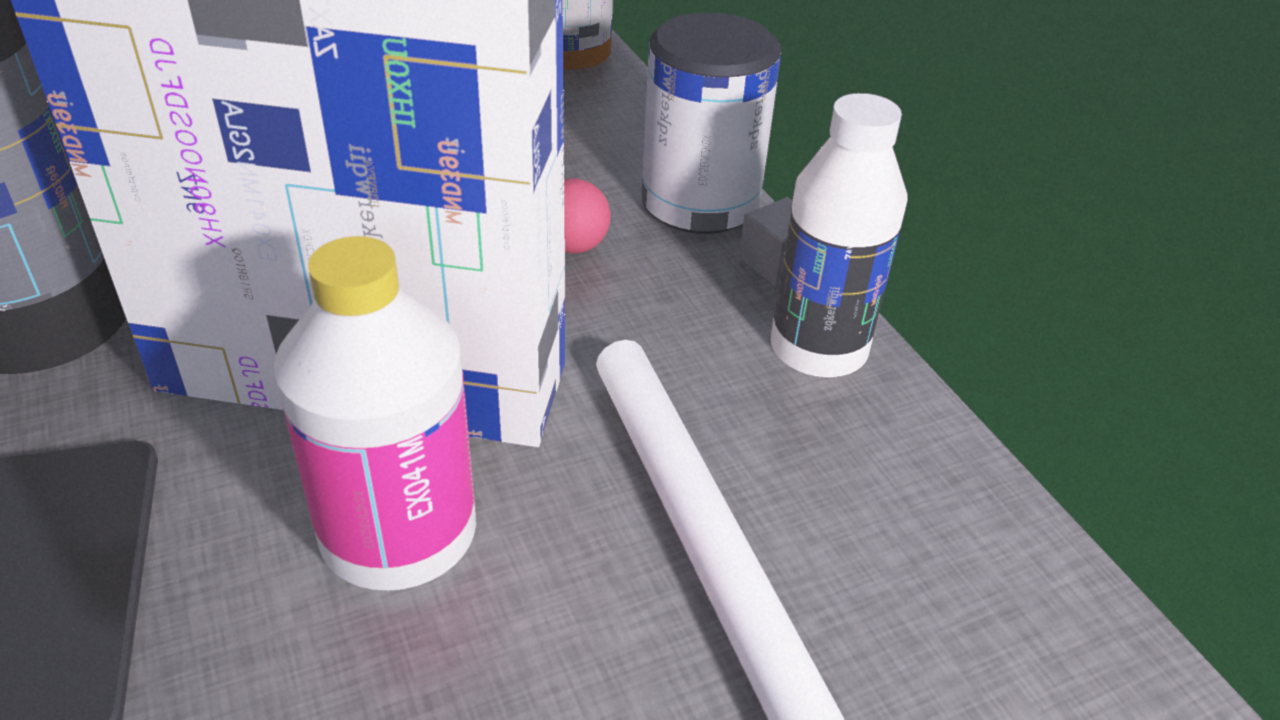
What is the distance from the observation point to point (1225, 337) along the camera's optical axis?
209.8 cm

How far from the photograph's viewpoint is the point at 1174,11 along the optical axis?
10.663 ft

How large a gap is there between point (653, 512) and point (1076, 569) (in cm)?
18.8

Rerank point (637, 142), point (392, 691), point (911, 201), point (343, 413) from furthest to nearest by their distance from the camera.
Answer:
point (911, 201) → point (637, 142) → point (392, 691) → point (343, 413)

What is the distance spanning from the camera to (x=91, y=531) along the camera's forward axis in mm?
453

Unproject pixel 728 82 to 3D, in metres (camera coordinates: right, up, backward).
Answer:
(0.048, 0.149, -0.576)

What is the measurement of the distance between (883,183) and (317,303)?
0.26 meters

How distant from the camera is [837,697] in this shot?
41.9cm

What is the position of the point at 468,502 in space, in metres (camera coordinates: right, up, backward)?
(-0.072, -0.060, -0.452)

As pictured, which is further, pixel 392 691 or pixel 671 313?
pixel 671 313

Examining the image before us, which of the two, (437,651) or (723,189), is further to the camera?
(723,189)

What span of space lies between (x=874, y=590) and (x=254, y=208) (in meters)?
0.30

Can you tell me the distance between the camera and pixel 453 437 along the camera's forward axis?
16.36 inches

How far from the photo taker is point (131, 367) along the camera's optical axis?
540 mm

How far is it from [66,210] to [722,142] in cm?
33.5

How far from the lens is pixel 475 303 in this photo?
17.95 inches

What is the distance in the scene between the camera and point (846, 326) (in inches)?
21.02
